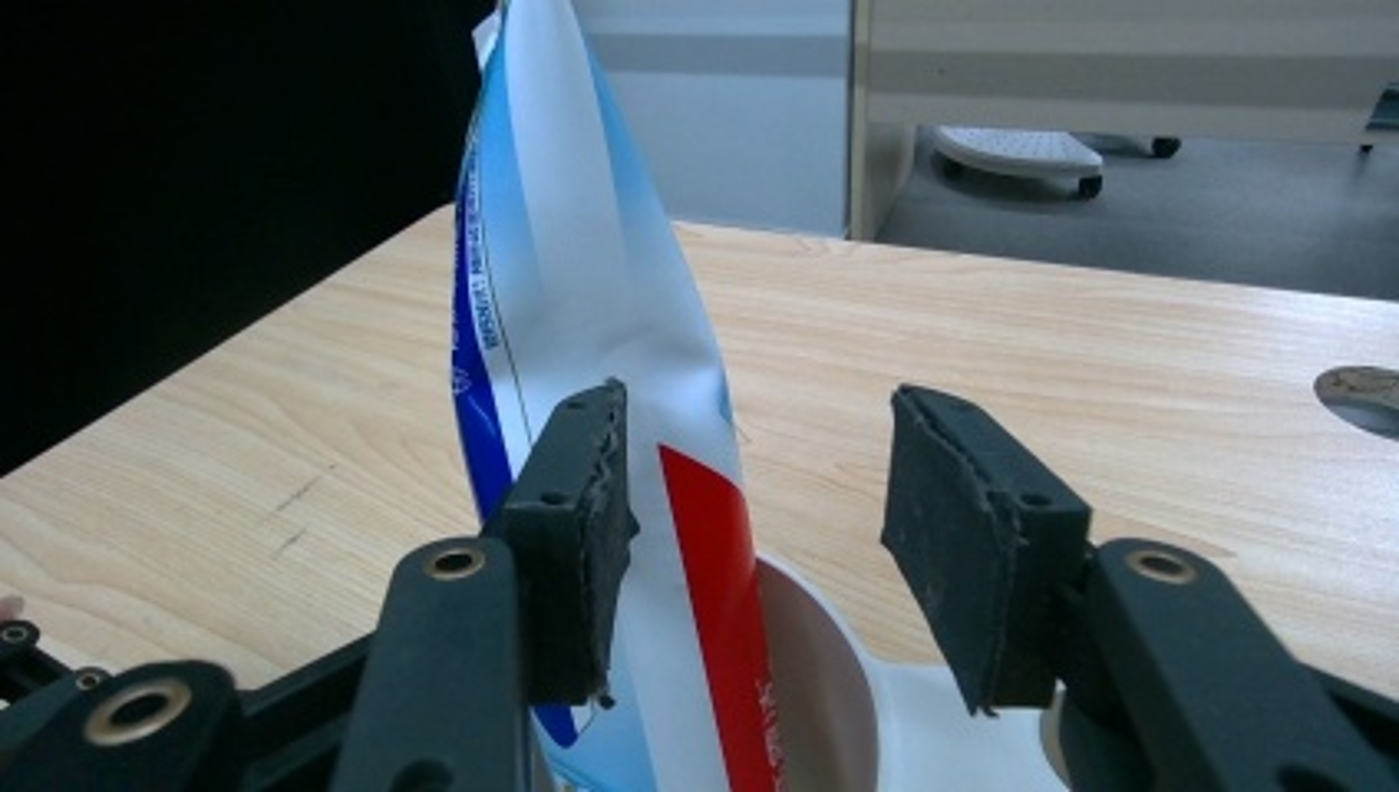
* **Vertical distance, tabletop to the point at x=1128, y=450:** 0.0 centimeters.
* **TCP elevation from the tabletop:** 12.9 centimeters.
